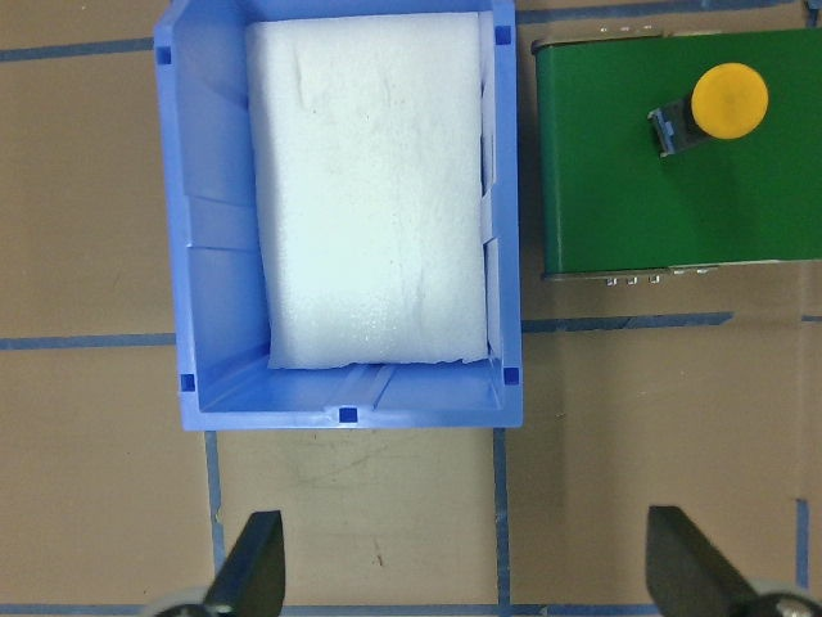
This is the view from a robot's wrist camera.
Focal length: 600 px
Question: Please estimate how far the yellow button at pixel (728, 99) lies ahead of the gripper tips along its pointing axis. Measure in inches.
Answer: ~6.5in

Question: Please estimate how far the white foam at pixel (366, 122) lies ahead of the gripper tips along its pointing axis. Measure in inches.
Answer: ~11.6in

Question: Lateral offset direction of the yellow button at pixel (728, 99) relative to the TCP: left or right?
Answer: right

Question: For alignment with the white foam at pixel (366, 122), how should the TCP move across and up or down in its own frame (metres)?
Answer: left: 0.050m; up: 0.162m

